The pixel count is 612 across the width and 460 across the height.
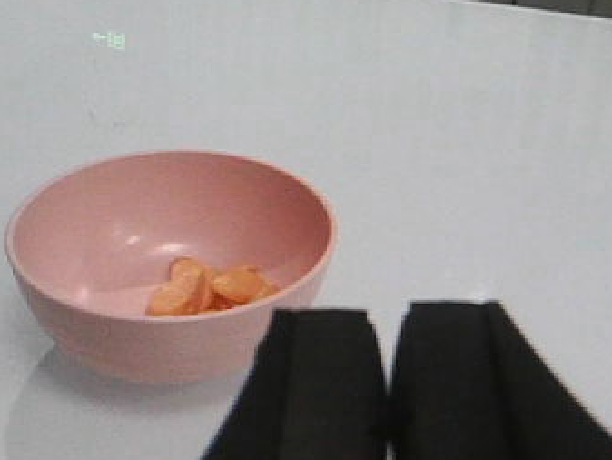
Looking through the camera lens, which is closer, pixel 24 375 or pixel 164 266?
pixel 24 375

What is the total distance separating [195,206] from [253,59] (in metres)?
0.300

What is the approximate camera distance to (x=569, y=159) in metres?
0.595

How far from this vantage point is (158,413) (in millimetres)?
376

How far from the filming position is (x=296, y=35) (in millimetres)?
761

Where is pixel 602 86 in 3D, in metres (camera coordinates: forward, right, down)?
(0.711, 0.242, -0.116)

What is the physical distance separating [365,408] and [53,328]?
276mm

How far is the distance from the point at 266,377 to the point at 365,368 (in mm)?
11

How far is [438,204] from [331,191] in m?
0.065

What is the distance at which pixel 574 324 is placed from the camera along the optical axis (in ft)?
1.445

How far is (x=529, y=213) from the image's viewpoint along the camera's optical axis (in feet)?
1.733

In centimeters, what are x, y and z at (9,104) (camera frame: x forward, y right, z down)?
(61.0, -19.7, -8.5)

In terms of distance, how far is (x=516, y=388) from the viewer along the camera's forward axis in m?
0.096

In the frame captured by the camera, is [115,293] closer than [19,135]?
Yes

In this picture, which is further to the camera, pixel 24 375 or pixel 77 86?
pixel 77 86

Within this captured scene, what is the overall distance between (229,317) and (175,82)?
355mm

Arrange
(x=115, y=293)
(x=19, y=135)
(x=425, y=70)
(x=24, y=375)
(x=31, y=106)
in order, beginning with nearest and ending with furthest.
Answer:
(x=24, y=375)
(x=115, y=293)
(x=19, y=135)
(x=31, y=106)
(x=425, y=70)

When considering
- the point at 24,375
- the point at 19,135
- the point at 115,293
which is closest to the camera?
the point at 24,375

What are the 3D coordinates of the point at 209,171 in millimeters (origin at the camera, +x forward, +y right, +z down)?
(435, -46, -28)

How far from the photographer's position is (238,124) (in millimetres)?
606

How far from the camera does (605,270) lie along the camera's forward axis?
0.482 m

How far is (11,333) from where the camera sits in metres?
0.412

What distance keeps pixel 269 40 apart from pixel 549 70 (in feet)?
0.779
